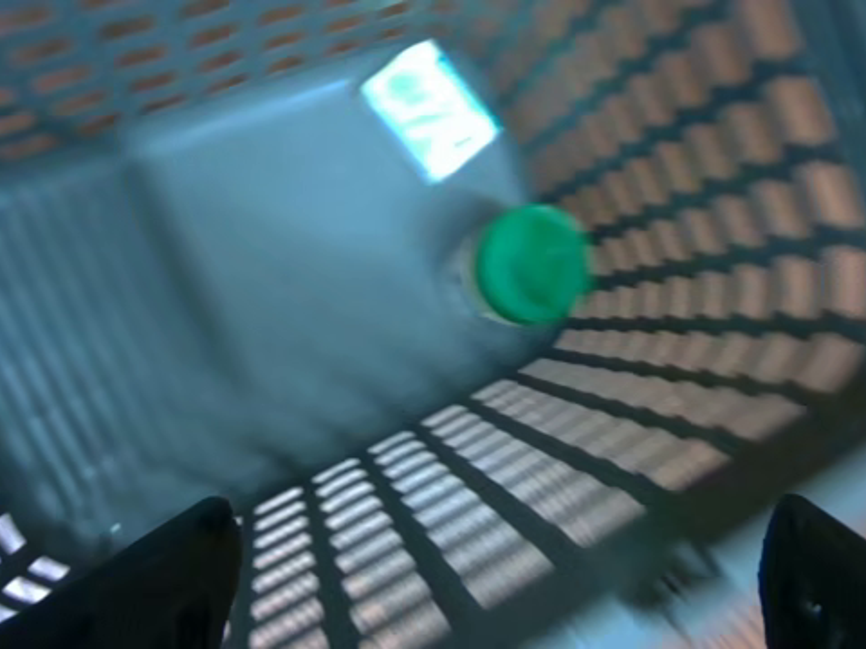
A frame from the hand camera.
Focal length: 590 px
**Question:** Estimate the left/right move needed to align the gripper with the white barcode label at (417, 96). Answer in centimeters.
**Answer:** 3.0 cm left

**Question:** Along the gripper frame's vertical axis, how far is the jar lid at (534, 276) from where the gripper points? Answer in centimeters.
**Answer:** 4.5 cm down

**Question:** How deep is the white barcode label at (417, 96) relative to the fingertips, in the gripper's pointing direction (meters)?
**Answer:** 0.348 m

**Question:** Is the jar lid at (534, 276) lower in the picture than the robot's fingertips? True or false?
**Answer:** False

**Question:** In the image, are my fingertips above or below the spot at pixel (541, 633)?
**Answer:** Above

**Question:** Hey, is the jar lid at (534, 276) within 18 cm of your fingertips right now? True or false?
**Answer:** False

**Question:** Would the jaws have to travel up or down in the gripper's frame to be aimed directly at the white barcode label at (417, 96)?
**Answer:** Up

